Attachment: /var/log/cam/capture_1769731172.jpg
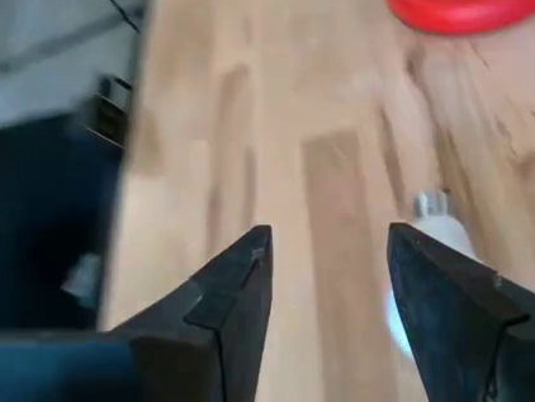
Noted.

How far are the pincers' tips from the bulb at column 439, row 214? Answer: 17 cm
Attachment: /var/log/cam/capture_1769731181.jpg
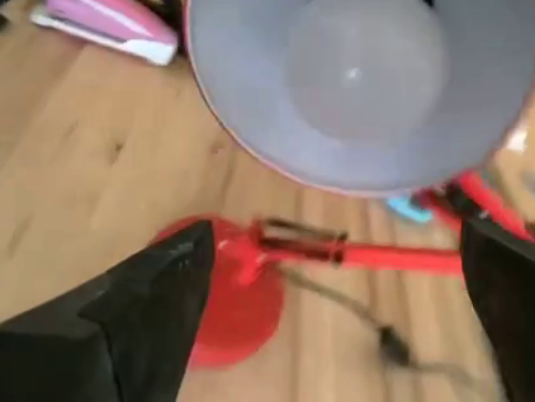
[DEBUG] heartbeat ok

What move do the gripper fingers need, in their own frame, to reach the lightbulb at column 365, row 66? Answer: Right by 1 cm; up by 4 cm; forward by 5 cm
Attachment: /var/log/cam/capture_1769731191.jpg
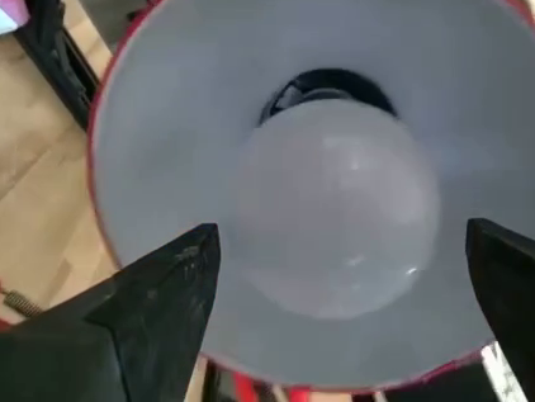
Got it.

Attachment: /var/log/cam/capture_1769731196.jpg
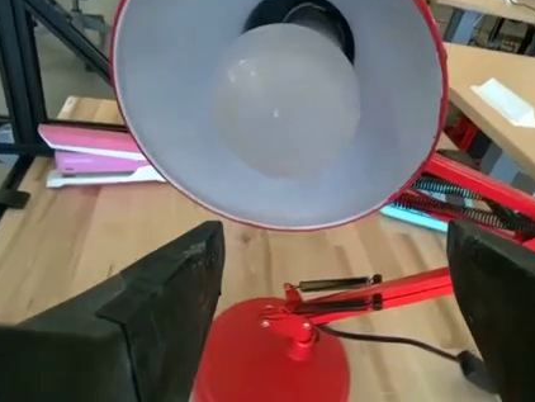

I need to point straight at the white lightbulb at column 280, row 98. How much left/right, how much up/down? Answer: Left by 2 cm; up by 3 cm
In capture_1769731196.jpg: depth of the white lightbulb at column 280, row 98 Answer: 15 cm
